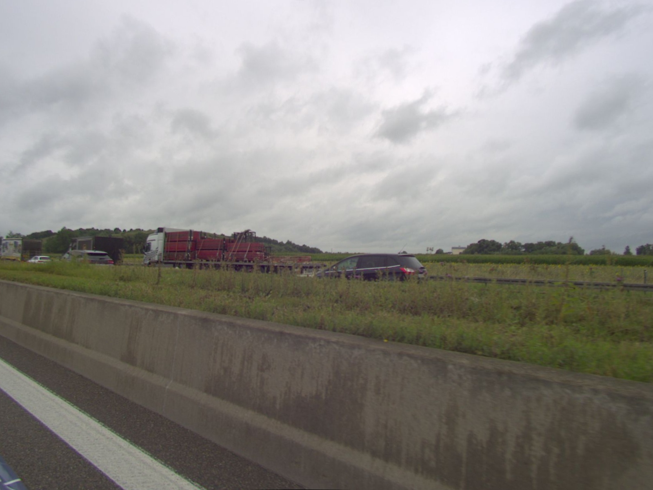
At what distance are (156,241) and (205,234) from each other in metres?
5.16

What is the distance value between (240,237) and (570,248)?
917 inches

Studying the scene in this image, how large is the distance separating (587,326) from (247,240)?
23093 mm

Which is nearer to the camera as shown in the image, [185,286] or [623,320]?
[623,320]

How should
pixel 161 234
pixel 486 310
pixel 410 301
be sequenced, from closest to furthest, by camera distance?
pixel 486 310, pixel 410 301, pixel 161 234

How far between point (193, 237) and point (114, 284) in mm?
21010

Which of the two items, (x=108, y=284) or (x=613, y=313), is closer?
(x=613, y=313)

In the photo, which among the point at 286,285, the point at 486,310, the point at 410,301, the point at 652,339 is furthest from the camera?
the point at 286,285

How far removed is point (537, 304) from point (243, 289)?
403 cm

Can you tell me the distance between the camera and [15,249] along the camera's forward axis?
5761cm

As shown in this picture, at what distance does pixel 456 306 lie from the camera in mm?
3979

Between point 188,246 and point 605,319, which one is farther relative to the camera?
point 188,246

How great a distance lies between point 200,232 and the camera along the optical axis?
90.5 ft

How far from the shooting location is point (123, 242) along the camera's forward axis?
28274mm

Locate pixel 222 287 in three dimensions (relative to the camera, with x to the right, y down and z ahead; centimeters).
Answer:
(-169, 67, 651)

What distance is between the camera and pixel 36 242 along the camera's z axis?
56722 millimetres

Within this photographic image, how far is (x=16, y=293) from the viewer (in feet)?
22.1

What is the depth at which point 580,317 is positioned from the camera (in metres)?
3.52

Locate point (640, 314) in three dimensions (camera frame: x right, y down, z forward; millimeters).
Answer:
(2586, 555, 3530)

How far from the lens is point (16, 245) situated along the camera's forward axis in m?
57.5

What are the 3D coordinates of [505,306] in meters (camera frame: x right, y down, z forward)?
(1.62, 0.54, 3.82)

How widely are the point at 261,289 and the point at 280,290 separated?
0.96 feet

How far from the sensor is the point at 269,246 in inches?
925
